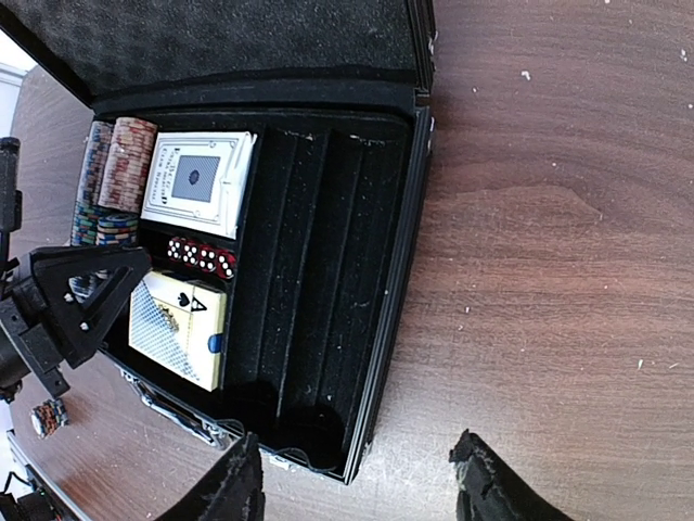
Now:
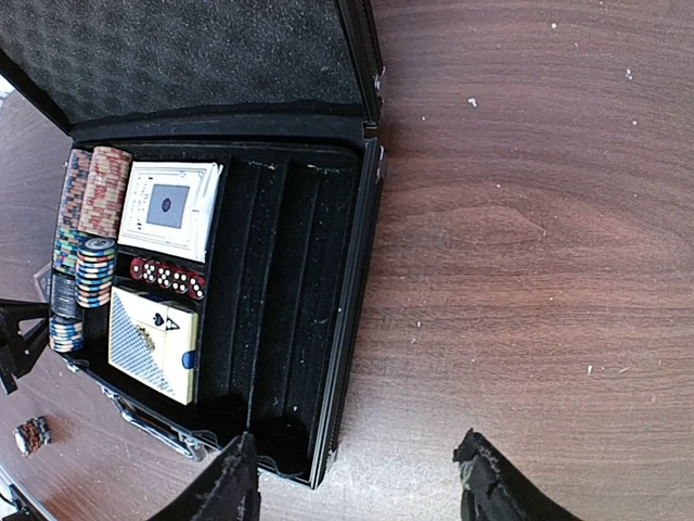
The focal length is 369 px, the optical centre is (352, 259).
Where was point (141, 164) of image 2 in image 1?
[167, 135]
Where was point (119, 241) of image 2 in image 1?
[142, 216]
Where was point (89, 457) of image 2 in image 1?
[107, 440]
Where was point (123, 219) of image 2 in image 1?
[146, 193]
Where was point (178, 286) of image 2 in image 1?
[205, 264]
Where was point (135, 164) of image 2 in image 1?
[160, 135]
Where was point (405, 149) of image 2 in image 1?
[455, 121]
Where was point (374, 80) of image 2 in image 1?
[428, 43]
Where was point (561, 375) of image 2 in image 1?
[611, 368]
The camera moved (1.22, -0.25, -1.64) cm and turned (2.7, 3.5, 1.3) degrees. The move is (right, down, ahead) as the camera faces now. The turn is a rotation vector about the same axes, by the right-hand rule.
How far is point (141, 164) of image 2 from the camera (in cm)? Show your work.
Same point in image 1: (167, 135)
Lens distortion: too large to triangulate
Depth by eye ≈ 24.2 cm
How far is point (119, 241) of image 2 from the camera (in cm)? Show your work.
Same point in image 1: (142, 216)
Lens distortion: too large to triangulate
Depth by eye ≈ 24.6 cm
